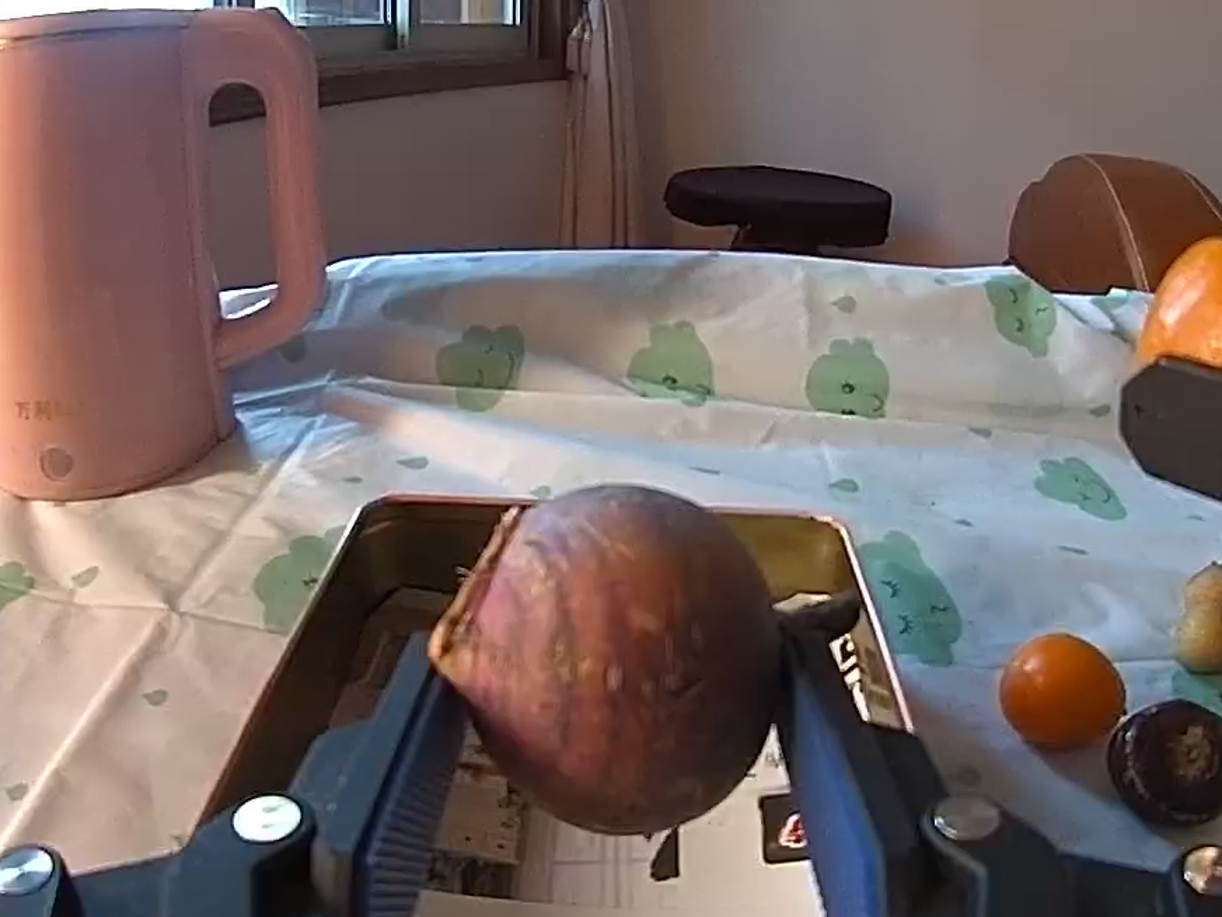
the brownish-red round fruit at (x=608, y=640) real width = 44mm
